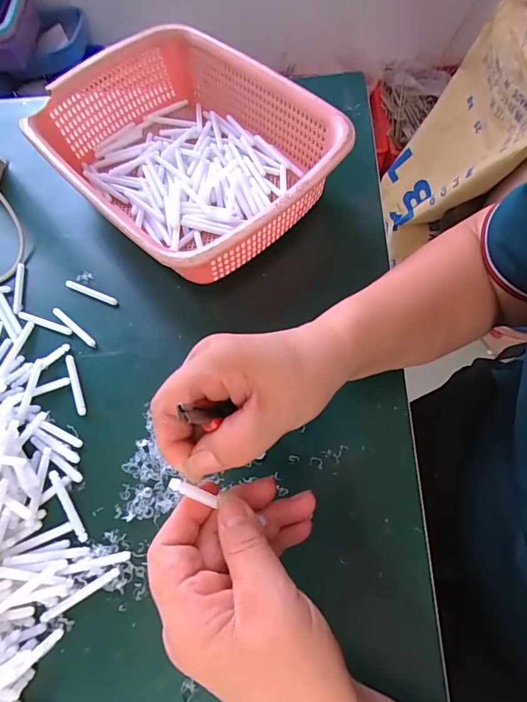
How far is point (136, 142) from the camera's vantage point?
457 mm

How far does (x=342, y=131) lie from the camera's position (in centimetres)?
35.5

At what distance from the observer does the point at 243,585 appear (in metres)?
0.193

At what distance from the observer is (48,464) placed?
328 millimetres

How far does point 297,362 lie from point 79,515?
0.218 m

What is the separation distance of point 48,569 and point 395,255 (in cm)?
114.0

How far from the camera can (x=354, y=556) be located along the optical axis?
0.289 meters

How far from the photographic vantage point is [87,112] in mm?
445

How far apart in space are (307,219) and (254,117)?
0.441ft

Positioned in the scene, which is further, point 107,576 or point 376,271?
point 376,271

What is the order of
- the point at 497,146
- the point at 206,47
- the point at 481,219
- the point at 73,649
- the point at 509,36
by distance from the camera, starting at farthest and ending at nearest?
the point at 497,146, the point at 509,36, the point at 206,47, the point at 481,219, the point at 73,649

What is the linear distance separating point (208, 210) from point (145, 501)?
27.6 cm

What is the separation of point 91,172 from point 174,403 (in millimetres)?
348

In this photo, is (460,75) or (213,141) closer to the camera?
(213,141)

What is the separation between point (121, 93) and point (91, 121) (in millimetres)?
45

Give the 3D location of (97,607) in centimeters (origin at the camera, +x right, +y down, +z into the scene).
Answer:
(-11.6, 18.0, 28.9)

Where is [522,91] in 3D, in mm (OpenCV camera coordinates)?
(520, -521, 825)

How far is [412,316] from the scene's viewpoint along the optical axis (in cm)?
29.1

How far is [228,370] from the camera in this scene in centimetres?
21.4

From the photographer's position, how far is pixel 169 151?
1.462 feet

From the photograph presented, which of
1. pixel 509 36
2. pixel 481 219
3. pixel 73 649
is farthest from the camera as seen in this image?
pixel 509 36

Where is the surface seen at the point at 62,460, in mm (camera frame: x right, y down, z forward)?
(-162, 88, 332)

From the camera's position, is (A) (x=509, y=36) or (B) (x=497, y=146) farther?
(B) (x=497, y=146)
